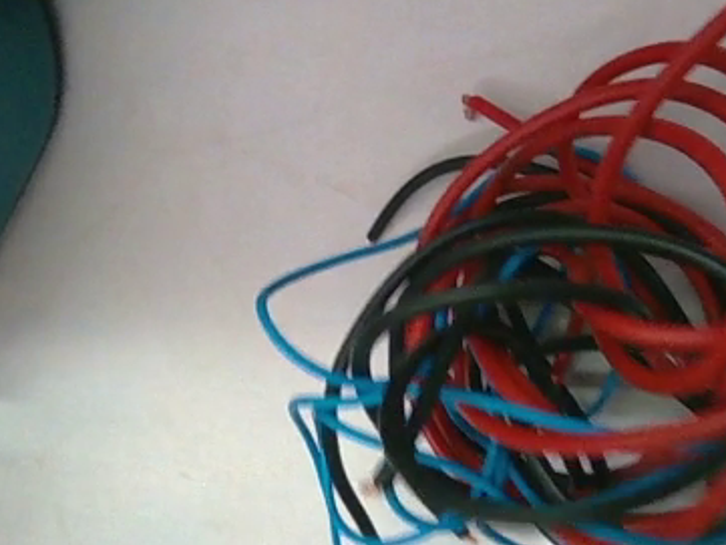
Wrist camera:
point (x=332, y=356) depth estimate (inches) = 8.5
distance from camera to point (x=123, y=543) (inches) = 11.3
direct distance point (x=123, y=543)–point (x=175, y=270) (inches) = 4.4
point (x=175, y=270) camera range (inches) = 9.8
